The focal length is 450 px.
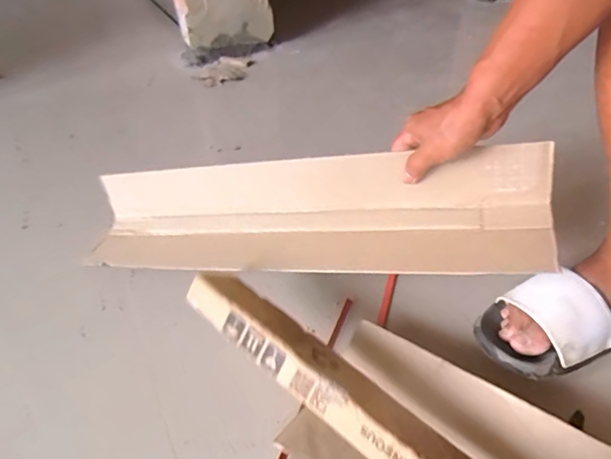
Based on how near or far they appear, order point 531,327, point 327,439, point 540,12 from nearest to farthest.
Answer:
point 540,12
point 327,439
point 531,327

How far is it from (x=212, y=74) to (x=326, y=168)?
2.262 feet

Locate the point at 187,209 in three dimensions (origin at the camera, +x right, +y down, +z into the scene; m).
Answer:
(-0.169, -0.029, 0.649)

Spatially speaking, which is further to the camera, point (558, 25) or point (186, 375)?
point (186, 375)

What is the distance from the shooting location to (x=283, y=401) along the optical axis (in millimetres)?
481

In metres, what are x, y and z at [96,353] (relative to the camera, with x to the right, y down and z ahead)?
(-0.254, 0.151, 0.551)

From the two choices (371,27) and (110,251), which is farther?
(371,27)

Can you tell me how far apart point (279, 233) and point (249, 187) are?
0.239 ft

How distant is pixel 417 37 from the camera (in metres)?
1.294

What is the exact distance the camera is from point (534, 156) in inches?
18.36

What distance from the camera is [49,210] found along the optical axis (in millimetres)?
760

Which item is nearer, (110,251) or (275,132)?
(110,251)

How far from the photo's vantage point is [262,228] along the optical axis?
0.601 m

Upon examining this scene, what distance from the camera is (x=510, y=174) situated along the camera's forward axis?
0.483 metres

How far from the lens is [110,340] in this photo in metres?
0.564

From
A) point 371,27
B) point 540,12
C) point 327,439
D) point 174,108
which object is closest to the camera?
point 540,12

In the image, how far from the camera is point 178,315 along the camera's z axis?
1.880 feet

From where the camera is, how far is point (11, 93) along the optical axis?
3.877 feet

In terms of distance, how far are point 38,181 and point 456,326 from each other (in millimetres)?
759

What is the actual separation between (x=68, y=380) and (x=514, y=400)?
48.5cm

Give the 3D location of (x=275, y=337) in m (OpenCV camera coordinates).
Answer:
(-0.029, 0.105, 0.443)

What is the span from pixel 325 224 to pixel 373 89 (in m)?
0.684

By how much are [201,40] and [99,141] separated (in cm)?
37.8
